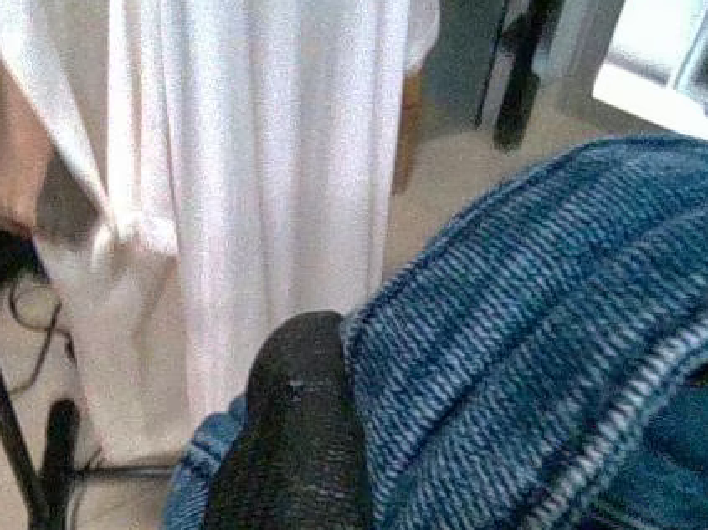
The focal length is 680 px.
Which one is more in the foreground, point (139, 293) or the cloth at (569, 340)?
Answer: That would be the cloth at (569, 340).
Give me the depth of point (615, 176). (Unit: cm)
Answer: Point (615, 176) sits about 7.1 cm away.
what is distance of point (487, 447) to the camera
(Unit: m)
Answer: The depth is 0.060 m.
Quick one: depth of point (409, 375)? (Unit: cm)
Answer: Around 6.8 cm.
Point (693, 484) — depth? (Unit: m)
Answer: Depth: 0.123 m.
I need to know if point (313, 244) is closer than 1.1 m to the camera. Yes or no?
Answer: yes
